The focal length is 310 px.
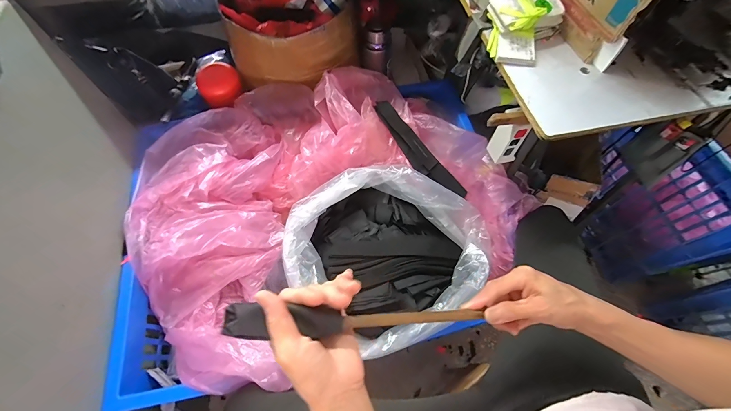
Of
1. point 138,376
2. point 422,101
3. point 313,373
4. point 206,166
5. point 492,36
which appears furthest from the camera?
point 422,101

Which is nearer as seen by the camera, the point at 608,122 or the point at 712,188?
the point at 608,122

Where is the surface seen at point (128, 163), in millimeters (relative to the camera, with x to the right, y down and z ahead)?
(-543, -97, 713)

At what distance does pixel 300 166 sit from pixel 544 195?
2.326 ft

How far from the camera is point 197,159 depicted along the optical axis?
69.9 centimetres

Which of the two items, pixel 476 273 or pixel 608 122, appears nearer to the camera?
pixel 608 122

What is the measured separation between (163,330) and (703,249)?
124.9 cm

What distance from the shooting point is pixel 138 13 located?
1123 mm

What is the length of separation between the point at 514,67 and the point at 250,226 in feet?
2.01

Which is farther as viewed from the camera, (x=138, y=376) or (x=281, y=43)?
(x=281, y=43)

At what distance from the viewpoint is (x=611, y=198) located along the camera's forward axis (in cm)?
97.8

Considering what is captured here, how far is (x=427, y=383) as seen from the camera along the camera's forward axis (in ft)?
2.97

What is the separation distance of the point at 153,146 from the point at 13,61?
0.906 ft

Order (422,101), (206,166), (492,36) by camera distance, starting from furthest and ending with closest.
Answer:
(422,101) → (206,166) → (492,36)

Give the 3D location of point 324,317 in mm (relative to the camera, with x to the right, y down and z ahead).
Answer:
(-37, 102, 285)

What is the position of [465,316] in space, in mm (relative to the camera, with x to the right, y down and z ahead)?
(114, 127, 356)

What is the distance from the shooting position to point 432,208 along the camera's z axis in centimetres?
66.3

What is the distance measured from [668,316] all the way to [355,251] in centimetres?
101.1

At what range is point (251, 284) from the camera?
0.71m

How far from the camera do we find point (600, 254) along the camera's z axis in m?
1.05

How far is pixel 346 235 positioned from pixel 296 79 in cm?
42.0

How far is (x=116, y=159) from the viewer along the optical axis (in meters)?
0.68

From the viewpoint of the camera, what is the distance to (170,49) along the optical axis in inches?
40.47
